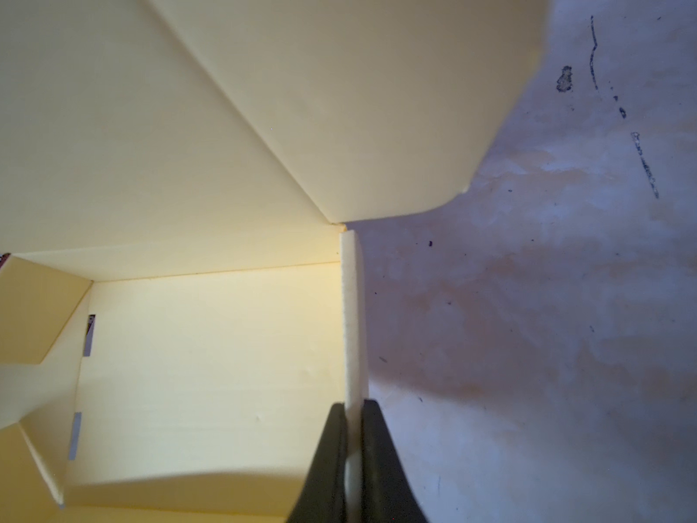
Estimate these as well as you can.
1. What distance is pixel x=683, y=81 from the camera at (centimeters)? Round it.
about 16 cm
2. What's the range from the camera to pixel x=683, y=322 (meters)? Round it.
about 0.13 m
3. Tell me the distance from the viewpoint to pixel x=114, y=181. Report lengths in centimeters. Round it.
about 7 cm
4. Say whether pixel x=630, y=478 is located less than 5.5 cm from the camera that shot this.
no
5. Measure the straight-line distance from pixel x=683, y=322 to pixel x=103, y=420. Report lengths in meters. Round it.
about 0.27 m
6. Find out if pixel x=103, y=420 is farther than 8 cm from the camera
yes
